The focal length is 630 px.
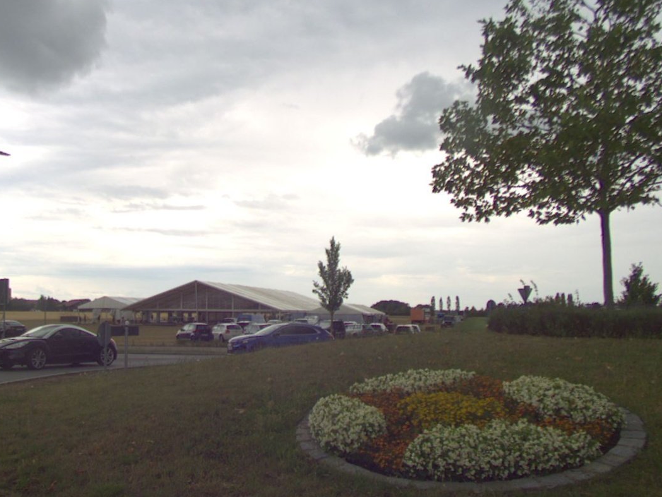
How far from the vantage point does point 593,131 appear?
10.4 m

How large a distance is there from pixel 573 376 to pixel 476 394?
1.42m

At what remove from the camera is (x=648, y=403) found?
598cm

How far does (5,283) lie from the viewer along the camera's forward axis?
22.9 metres

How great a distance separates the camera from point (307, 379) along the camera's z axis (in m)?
7.74

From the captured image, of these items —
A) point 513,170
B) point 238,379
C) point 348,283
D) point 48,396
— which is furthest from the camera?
point 348,283

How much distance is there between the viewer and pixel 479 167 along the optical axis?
552 inches

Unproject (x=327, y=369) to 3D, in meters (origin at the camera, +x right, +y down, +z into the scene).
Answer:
(-0.06, 1.52, 8.16)

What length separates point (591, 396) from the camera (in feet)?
18.5

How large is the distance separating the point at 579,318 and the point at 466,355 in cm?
315

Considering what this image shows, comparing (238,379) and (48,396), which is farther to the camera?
(48,396)

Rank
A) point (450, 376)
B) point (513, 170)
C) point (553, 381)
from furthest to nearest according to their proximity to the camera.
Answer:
point (513, 170)
point (450, 376)
point (553, 381)

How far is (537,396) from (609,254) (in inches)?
302

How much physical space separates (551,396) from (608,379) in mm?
1776

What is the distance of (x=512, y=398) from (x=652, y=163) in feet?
29.3

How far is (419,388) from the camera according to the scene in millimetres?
6265

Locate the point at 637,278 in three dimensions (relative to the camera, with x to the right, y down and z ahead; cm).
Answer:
(2097, 222, 4877)

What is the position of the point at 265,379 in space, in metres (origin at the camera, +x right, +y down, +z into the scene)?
(-0.86, 1.64, 8.06)

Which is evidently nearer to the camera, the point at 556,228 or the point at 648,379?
the point at 648,379

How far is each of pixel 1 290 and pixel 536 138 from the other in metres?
20.1

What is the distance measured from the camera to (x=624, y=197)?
11.3m

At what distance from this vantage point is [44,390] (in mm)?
11249

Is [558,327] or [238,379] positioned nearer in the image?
[238,379]
